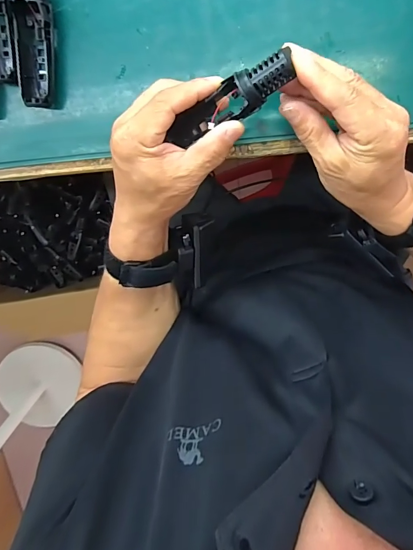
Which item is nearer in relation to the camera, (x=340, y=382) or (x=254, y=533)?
(x=254, y=533)

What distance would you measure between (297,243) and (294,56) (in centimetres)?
26.8

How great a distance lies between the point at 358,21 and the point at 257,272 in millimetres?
278

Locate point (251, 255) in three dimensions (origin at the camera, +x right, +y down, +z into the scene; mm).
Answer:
(58, -32, 469)

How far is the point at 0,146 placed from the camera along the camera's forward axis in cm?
35.3

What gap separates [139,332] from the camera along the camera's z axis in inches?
14.70

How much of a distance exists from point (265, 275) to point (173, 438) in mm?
196

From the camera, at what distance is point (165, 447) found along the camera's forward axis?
0.267 m

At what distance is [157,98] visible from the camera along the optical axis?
0.251 metres

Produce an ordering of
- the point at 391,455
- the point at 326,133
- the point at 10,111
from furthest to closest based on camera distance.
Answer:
the point at 10,111
the point at 326,133
the point at 391,455

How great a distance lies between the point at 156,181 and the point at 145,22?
0.154 meters

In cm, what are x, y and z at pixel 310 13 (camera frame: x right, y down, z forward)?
(9.0, -22.8, 26.8)

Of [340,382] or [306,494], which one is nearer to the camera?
[306,494]

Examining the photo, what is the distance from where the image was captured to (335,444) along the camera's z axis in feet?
0.727

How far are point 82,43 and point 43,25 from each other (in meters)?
0.032

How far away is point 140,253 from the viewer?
0.325 m

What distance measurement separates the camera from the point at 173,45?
296 millimetres

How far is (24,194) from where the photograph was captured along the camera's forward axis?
2.994 feet

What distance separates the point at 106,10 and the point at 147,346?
311 mm

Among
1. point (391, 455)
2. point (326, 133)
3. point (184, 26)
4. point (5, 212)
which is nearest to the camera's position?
point (391, 455)

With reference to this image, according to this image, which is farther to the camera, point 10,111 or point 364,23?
point 10,111

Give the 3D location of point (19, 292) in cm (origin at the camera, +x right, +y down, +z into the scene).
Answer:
(-47.5, 1.8, 105.3)

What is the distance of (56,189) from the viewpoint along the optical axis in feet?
2.801
